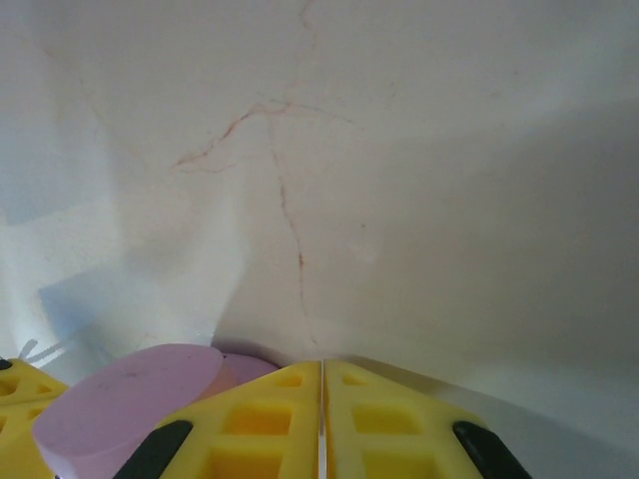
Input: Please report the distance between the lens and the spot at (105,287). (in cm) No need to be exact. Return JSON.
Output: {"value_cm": 17}
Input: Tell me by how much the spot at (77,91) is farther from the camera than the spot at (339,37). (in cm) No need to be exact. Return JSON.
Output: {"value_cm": 5}
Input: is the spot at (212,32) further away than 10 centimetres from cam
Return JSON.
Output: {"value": false}
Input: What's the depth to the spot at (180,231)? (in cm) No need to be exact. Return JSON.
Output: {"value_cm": 12}
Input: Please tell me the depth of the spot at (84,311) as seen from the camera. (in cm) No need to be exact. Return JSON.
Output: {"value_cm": 20}
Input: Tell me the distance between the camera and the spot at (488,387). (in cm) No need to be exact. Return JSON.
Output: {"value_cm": 8}
